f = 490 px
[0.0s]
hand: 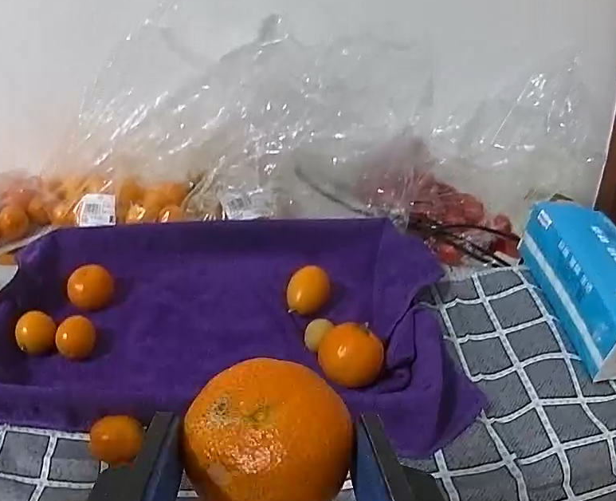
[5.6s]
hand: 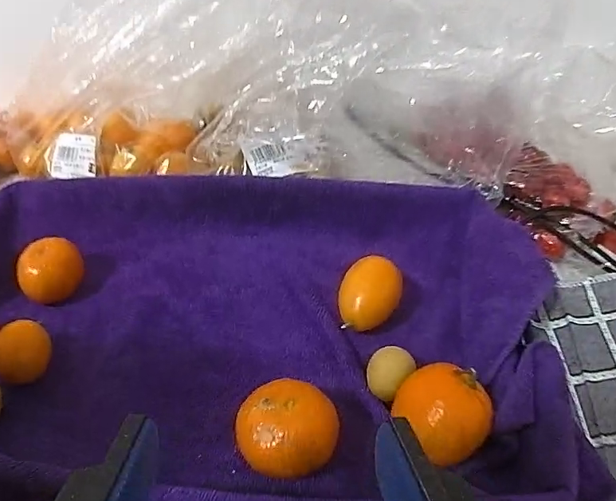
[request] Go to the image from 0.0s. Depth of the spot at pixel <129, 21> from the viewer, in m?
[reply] 0.482 meters
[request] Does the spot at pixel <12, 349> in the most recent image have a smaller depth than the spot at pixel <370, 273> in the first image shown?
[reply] yep
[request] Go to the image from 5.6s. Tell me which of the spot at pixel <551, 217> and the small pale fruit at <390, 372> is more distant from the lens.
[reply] the spot at pixel <551, 217>
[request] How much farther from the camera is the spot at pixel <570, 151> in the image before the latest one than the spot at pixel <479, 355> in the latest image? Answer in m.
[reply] 0.229 meters
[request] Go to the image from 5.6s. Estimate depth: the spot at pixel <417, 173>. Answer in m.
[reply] 0.326 meters
